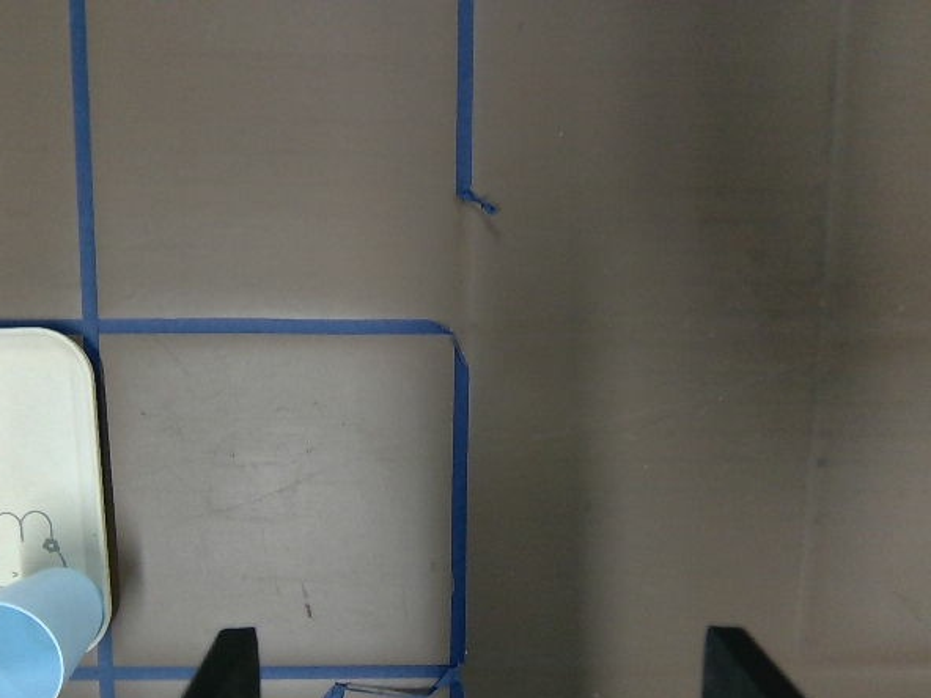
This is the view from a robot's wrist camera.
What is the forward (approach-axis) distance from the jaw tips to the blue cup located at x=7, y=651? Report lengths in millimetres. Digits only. 281
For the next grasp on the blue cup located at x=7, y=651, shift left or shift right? left
